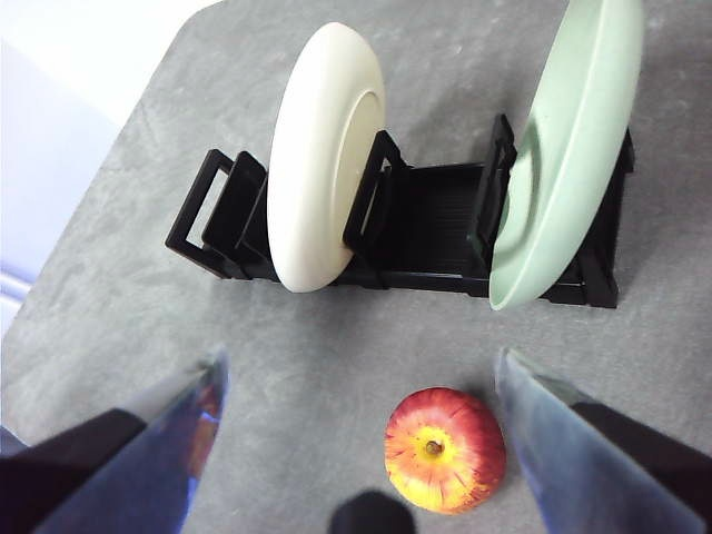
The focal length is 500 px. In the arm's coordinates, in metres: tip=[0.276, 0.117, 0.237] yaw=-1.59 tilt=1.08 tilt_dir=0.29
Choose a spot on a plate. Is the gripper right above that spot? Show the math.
Plate: pixel (332, 111)
Spot straight below the gripper: (548, 509)
Gap right in the image ~ -0.052 m
Gap up in the image ~ 0.197 m
Image right, in the arm's axes = (cos(yaw), sin(yaw)) = (cos(-1.59), sin(-1.59)) = (-0.019, -1.000)
Image up, in the arm's axes = (-sin(yaw), cos(yaw)) = (1.000, -0.019)
Move = gap right * image right + gap up * image up = -0.052 * (-0.019, -1.000) + 0.197 * (1.000, -0.019) = (0.198, 0.048) m
New position = tip + move = (0.276, 0.117) + (0.198, 0.048) = (0.474, 0.165) m
Length of the move = sqrt(0.198**2 + 0.048**2) = 0.204 m
Lined up (within 0.02 m)? 0.204 >= 0.02, so no
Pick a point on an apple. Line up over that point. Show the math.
Apple: pixel (446, 456)
Spot straight below the gripper: (548, 509)
Gap right in the image ~ -0.039 m
Gap up in the image ~ 0.021 m
Image right, in the arm's axes = (cos(yaw), sin(yaw)) = (cos(-1.59), sin(-1.59)) = (-0.019, -1.000)
Image up, in the arm's axes = (-sin(yaw), cos(yaw)) = (1.000, -0.019)
Move = gap right * image right + gap up * image up = -0.039 * (-0.019, -1.000) + 0.021 * (1.000, -0.019) = (0.022, 0.039) m
New position = tip + move = (0.276, 0.117) + (0.022, 0.039) = (0.298, 0.156) m
Length of the move = sqrt(0.022**2 + 0.039**2) = 0.045 m
Already lined up (within 0.02 m)? 0.045 >= 0.02, so no
